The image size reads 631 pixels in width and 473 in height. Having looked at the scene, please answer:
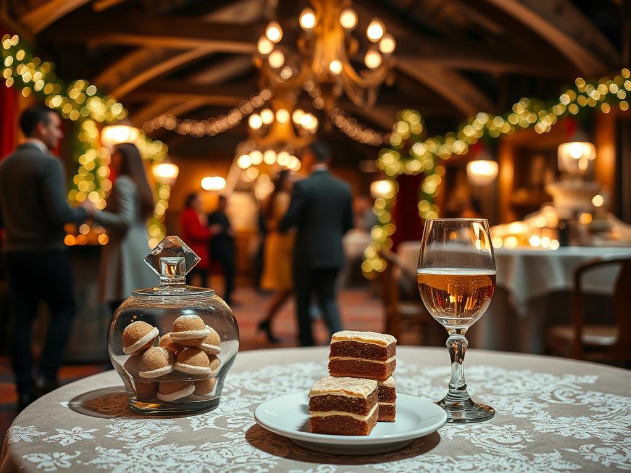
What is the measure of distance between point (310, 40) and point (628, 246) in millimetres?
2661

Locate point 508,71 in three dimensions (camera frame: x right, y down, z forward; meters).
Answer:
(2.68, -2.29, 9.27)

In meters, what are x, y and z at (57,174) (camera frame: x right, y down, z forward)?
(-1.22, -0.29, 3.17)

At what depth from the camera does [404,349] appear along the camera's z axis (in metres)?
1.35

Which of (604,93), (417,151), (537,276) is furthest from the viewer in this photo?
(417,151)

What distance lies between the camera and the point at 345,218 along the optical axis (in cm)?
450

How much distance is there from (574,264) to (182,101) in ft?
36.7

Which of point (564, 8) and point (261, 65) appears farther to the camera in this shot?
point (564, 8)

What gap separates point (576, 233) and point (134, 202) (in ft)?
8.41

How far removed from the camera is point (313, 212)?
4359 mm

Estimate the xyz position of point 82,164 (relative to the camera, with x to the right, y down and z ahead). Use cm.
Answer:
(-264, -81, 754)

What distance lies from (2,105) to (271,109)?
3.29 m

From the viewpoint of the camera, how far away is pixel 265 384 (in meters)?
1.03

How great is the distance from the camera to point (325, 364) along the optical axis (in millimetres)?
1180

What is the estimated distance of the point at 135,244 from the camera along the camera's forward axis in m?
3.70

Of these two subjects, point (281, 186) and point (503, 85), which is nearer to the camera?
point (281, 186)

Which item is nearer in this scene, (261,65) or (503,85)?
(261,65)

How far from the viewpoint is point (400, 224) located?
41.1 feet

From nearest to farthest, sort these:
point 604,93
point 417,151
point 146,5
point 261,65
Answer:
point 261,65 < point 604,93 < point 146,5 < point 417,151

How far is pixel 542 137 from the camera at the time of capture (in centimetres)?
844

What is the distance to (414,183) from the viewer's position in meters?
12.6

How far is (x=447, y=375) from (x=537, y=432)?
34 centimetres

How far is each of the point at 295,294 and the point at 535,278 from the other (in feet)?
5.35
